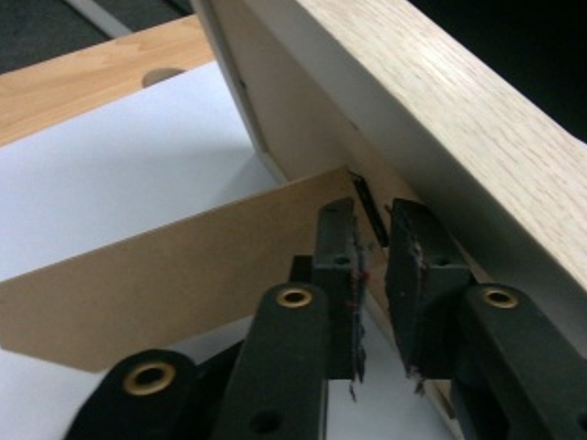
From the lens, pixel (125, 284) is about 19.0cm away.
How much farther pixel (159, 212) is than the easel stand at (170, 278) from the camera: 8.6cm.
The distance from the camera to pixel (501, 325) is 6.1cm.
